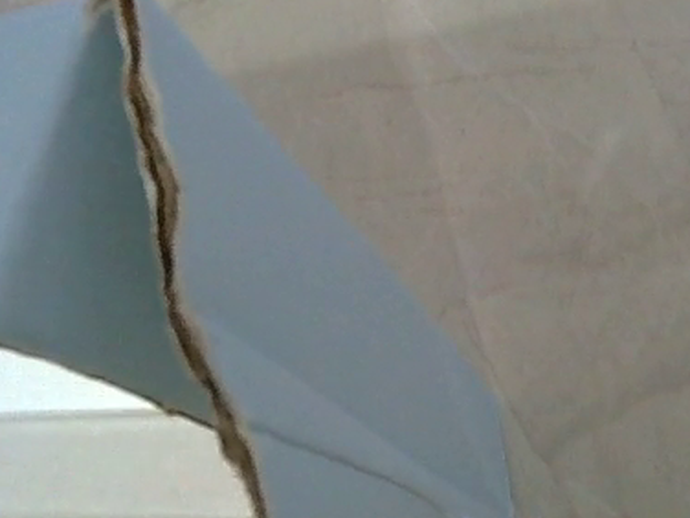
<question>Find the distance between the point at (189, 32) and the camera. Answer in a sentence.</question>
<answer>Relative to the camera, the point at (189, 32) sits at a depth of 233 mm.</answer>
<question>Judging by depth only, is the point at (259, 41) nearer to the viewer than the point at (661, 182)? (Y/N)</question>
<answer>N</answer>
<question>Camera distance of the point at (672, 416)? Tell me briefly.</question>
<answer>The scene depth at the point at (672, 416) is 147 mm.</answer>
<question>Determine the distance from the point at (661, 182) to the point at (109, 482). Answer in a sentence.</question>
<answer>The point at (661, 182) and the point at (109, 482) sit about 166 mm from each other.</answer>
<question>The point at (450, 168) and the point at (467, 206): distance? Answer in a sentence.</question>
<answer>A straight line from the point at (450, 168) to the point at (467, 206) would be 12 mm long.</answer>
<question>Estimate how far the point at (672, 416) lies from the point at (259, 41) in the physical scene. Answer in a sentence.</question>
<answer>The 3D distance between the point at (259, 41) and the point at (672, 416) comes to 155 mm.</answer>
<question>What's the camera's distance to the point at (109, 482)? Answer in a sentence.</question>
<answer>The camera is separated from the point at (109, 482) by 203 mm.</answer>
